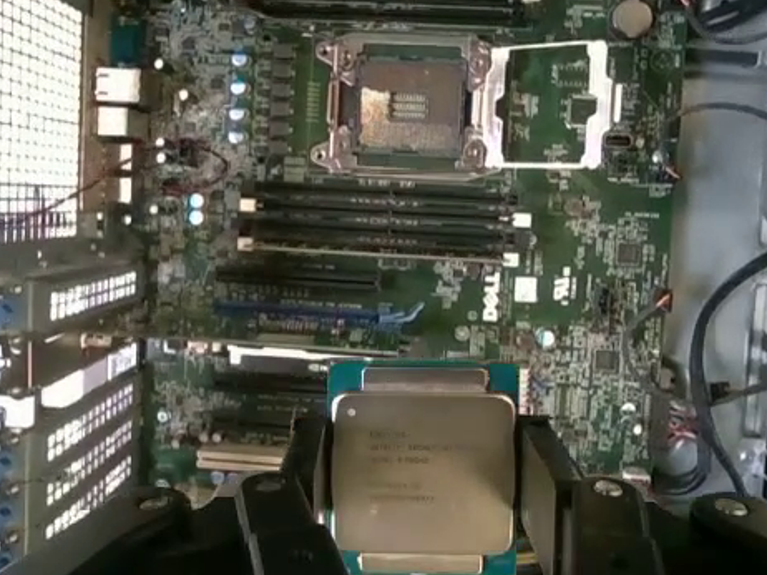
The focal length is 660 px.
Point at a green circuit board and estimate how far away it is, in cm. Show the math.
Pixel: (372, 201)
Edges: (144, 181), (670, 210)
Apparent span = √((670 − 144)² + (210 − 181)²) = 527 px
Real span ≈ 28.6 cm
Depth = focal length × real span ÷ apparent span = 660 × 28.6 ÷ 527 = 35.8 cm
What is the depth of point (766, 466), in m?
0.358
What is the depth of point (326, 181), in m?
0.359
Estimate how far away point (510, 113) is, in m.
0.351
